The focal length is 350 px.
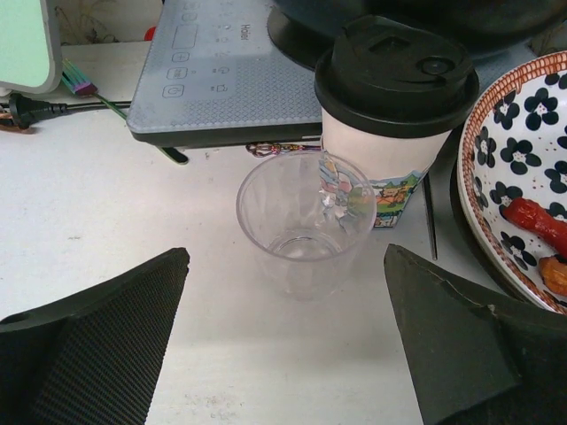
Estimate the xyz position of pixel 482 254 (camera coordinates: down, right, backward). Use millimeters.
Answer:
(22, 110, -193)

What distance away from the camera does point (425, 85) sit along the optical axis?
0.538ft

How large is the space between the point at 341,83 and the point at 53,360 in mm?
162

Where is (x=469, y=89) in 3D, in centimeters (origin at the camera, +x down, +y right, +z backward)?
(-6.4, 9.5, -17.8)

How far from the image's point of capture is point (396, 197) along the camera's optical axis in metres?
0.224

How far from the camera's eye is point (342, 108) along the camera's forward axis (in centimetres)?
17.5

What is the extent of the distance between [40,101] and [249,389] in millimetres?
336

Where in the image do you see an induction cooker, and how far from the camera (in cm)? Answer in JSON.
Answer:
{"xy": [231, 72], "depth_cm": 30.3}

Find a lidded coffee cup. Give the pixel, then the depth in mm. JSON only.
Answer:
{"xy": [394, 98], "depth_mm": 164}

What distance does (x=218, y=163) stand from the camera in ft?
1.006

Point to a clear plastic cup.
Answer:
(306, 222)

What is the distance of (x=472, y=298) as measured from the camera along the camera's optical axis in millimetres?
87

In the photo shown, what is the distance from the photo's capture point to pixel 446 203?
27.4cm

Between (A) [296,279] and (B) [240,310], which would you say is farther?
(B) [240,310]

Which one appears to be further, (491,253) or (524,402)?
(491,253)

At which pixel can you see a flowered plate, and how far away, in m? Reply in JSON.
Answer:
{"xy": [523, 177], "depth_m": 0.235}

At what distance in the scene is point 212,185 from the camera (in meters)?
0.292

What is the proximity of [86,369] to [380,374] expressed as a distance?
171 mm

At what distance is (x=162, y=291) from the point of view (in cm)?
12.3

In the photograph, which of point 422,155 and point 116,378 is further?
point 422,155

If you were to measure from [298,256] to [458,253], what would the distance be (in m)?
0.115
